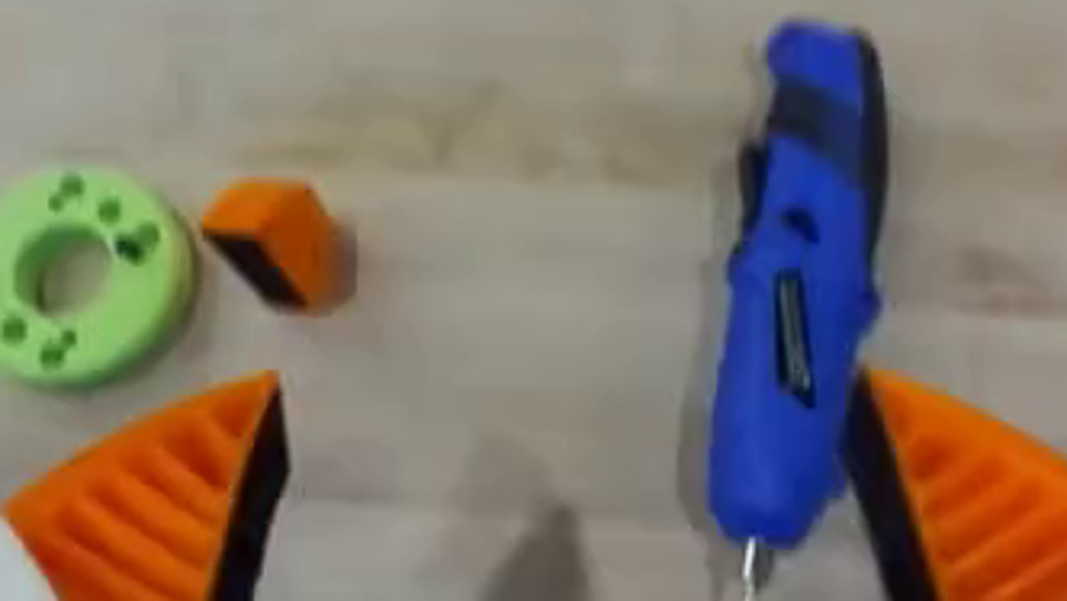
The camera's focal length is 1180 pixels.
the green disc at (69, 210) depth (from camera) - 0.454 meters
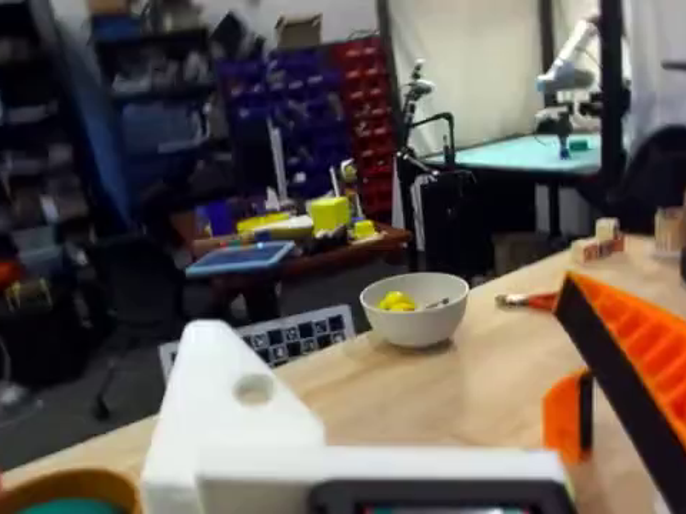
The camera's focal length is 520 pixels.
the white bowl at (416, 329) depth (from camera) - 0.677 meters
